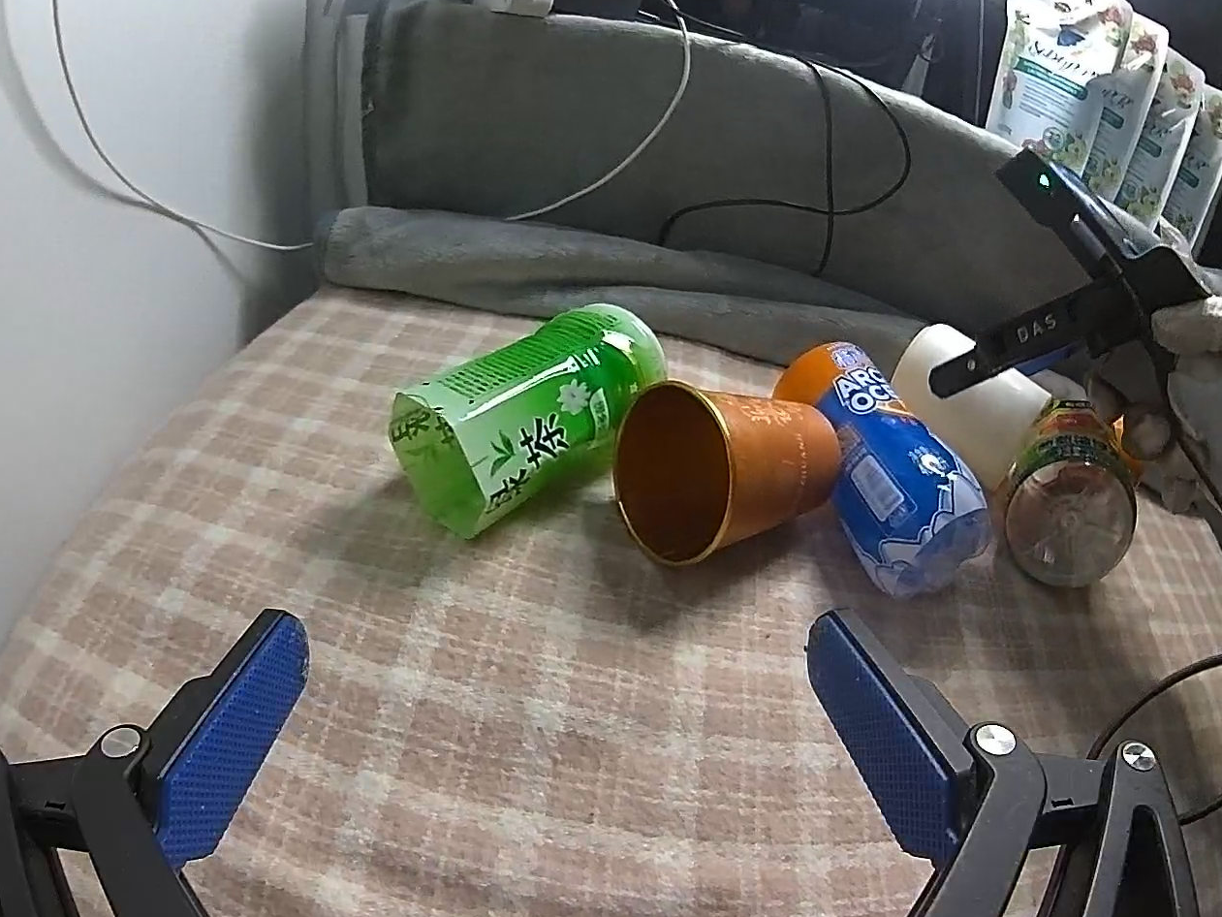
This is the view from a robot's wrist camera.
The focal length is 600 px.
To separate the grapefruit green tea bottle located at (492, 428) from the orange cup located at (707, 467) by inserting the gripper between them, on which side of the grapefruit green tea bottle located at (492, 428) does it enter in the image, right or left?
=> Right
If the orange cup slid steadily leftward across the picture while the grapefruit green tea bottle located at (492, 428) stayed put, would their side-to-side gap shrink at first?
=> Yes
